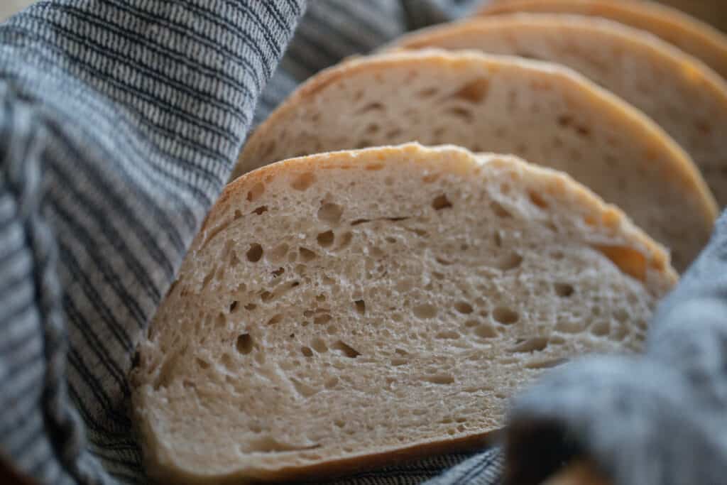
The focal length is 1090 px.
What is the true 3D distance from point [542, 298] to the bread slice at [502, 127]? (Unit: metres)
Close to 0.06 metres.
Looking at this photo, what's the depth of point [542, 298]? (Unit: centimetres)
Its depth is about 24 centimetres.
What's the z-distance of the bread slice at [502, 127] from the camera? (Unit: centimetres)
Somewhere near 28 centimetres.
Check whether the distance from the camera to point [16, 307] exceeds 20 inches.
No
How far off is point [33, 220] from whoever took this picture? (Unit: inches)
Close to 8 inches.
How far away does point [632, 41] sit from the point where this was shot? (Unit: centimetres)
Depth: 30 centimetres.
